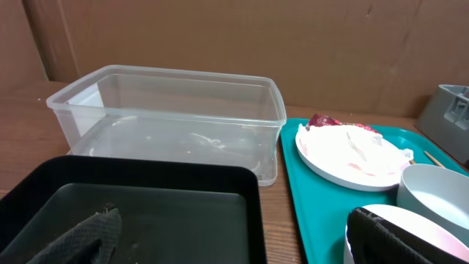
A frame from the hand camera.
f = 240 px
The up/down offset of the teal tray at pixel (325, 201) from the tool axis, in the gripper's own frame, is 0.159 m down.
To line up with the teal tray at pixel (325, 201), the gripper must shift right.
